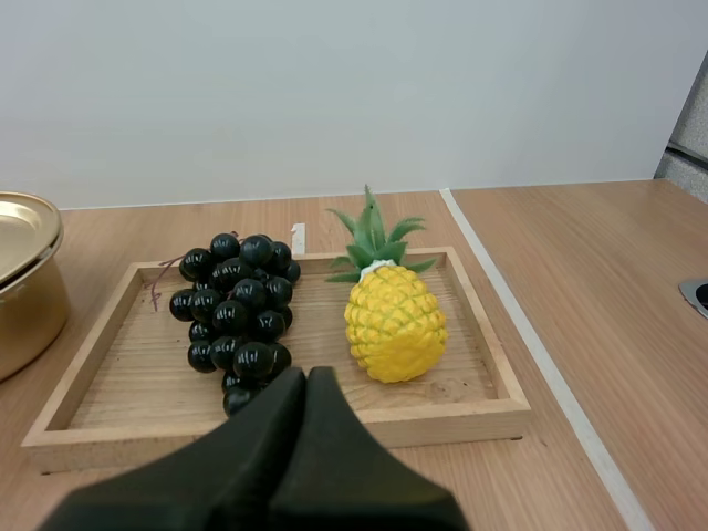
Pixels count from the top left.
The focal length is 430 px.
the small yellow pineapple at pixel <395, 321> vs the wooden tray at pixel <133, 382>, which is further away The wooden tray is further.
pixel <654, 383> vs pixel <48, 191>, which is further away Pixel <48, 191> is further.
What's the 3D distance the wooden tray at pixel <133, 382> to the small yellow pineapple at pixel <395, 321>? Roughly 16.8 cm.
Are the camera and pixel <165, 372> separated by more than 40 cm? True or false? false
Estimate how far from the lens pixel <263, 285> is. It's about 26.7 cm away.
